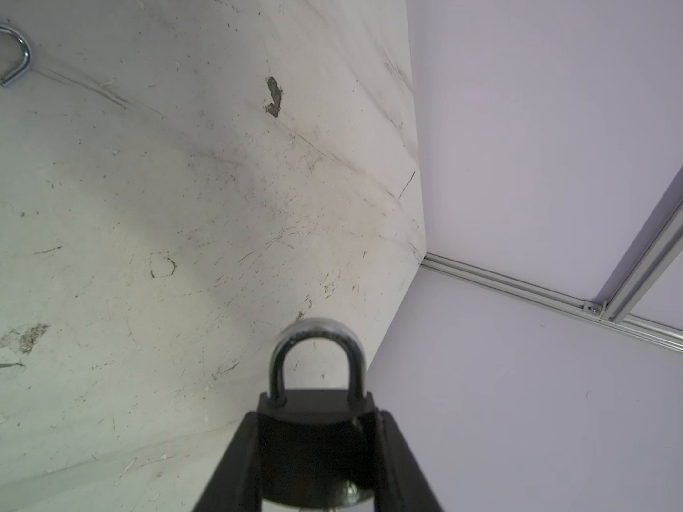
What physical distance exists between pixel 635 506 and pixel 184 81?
842 mm

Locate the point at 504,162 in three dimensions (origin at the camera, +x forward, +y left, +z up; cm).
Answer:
(57.2, -27.8, 15.2)

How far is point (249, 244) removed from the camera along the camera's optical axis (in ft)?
1.030

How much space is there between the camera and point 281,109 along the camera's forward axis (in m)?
0.301

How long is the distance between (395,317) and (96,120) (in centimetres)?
74.7

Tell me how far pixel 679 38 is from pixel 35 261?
604mm

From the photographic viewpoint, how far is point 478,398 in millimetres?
697

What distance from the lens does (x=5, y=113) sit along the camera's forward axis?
14.7cm

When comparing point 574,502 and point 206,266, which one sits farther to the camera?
point 574,502

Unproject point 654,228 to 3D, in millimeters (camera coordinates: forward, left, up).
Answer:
(531, -480, 40)

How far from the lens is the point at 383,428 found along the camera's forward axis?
0.279ft

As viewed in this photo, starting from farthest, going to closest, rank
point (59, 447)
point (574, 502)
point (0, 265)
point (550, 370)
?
point (550, 370), point (574, 502), point (59, 447), point (0, 265)

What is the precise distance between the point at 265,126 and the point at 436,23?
12.88 inches

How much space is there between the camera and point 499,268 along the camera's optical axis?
2.617 ft

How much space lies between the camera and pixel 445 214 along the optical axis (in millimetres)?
744

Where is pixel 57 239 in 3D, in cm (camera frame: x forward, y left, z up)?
(18.0, 16.9, 0.9)

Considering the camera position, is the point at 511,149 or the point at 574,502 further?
the point at 574,502

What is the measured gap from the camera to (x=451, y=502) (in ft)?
2.029

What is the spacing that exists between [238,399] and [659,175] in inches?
24.43

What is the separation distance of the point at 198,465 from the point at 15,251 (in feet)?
0.905

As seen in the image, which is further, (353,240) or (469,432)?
(469,432)

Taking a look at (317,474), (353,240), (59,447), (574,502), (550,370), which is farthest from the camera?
(550,370)

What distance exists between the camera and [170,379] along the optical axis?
0.908 feet
